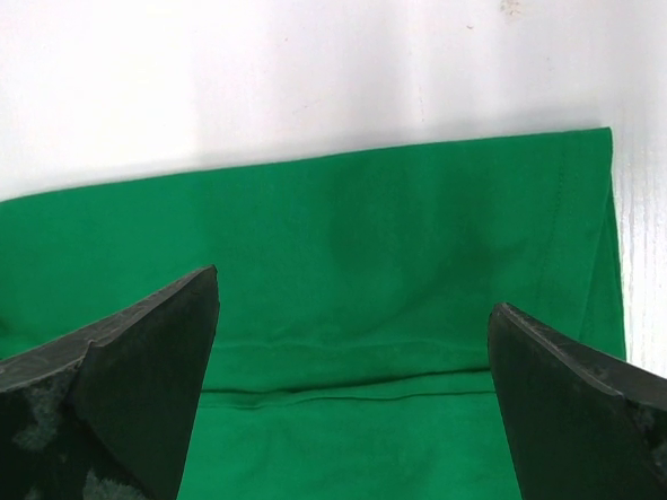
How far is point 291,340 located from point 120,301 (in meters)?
0.113

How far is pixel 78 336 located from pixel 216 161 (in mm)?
189

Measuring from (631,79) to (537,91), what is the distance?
41 mm

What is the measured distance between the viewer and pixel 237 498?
0.292 meters

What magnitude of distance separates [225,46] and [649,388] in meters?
0.262

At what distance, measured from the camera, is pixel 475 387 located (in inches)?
9.78

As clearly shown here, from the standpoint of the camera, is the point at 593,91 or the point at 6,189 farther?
the point at 6,189

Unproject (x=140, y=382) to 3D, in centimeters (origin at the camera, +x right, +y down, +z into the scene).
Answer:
(-3.9, 2.7, 10.1)

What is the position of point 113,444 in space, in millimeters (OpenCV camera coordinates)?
(-40, 36, 90)

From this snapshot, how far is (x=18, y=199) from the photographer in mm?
319

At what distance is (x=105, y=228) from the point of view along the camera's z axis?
30.1 cm

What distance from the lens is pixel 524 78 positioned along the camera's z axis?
0.230m

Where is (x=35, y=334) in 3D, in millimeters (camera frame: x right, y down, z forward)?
(-193, 55, 324)

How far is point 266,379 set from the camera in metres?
0.281

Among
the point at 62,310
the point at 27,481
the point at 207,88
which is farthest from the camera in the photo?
the point at 62,310

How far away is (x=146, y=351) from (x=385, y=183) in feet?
0.564

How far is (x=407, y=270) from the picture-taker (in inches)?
9.94

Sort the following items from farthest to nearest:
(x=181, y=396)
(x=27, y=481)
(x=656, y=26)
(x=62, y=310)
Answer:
(x=62, y=310)
(x=656, y=26)
(x=181, y=396)
(x=27, y=481)

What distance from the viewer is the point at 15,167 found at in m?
0.320

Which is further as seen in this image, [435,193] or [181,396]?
[435,193]

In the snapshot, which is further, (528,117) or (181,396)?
(528,117)

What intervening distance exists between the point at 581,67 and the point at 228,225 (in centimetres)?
19.7

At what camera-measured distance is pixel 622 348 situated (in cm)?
22.7
